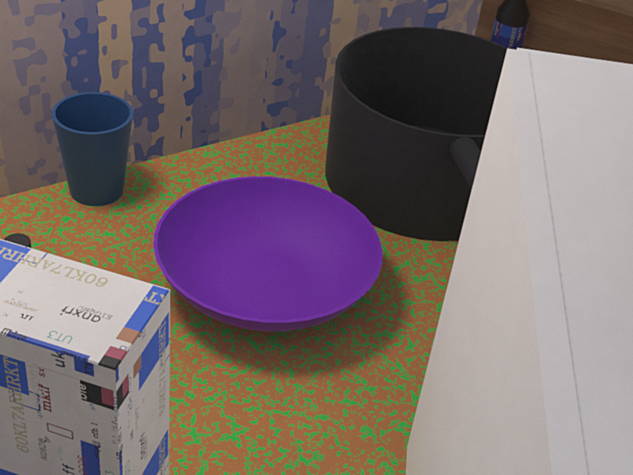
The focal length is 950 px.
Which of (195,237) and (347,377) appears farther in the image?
(195,237)

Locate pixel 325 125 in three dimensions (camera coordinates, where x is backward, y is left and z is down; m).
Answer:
(-1.003, -0.010, -0.118)

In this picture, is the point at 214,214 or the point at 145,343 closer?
the point at 145,343

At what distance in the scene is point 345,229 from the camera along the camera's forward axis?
0.82 metres

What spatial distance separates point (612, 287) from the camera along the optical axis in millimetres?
342

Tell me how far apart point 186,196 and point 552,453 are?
0.56 meters

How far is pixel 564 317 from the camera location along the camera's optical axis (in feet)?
1.07

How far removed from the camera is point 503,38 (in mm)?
2009

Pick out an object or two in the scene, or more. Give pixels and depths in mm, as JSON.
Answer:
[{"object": "pot", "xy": [398, 155], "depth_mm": 818}, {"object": "cup", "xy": [93, 151], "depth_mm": 810}, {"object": "bowl", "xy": [267, 252], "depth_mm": 824}]

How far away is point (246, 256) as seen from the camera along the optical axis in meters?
0.82

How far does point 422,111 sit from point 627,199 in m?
0.63

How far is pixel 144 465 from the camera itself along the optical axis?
1.644ft

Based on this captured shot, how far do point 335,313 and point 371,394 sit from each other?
6.6cm

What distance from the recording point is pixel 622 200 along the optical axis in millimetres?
386

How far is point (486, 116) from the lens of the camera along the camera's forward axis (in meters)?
0.98

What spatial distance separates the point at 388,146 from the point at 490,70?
0.20m

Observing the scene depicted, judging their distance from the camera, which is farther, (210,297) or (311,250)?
(311,250)

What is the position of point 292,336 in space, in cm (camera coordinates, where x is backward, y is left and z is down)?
(-75.3, 1.9, 7.9)
